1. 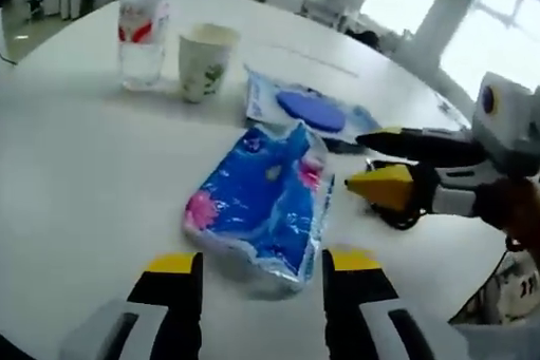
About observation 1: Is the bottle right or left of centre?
left
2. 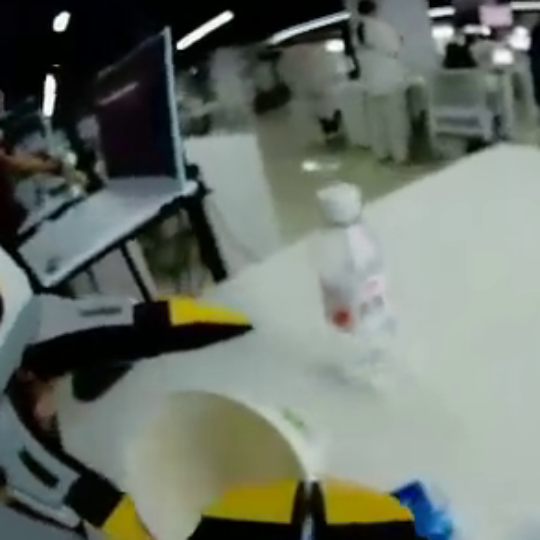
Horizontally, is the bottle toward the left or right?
right
